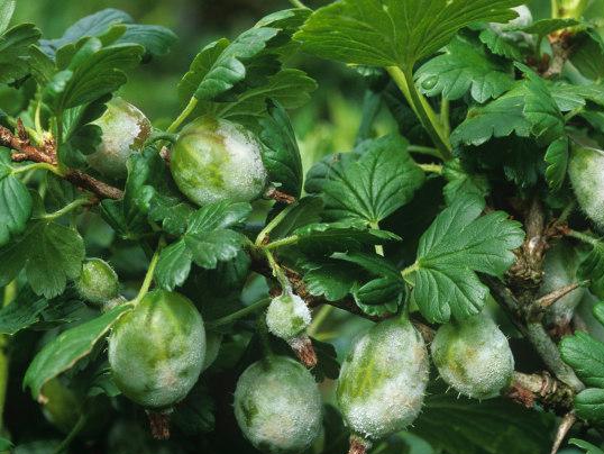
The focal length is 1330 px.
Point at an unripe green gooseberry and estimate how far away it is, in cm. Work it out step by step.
Location: (384, 380)
Endpoints: (364, 437), (404, 319)
Size in pixels = √((404 - 364)² + (437 - 319)²) = 125 px
True size ≈ 2.5 cm
Distance from the camera = focal length × true size / size in pixels = 1330 × 2.5 / 125 = 26.6 cm
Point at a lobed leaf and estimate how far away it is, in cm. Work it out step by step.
Location: (461, 259)
Endpoints: (427, 318), (491, 212)
Size in pixels = √((491 - 427)² + (318 - 212)²) = 124 px
True size ≈ 2.5 cm
Distance from the camera = focal length × true size / size in pixels = 1330 × 2.5 / 124 = 26.8 cm
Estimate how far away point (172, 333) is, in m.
0.257
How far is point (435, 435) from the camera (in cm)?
33.7
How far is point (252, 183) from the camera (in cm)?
27.3
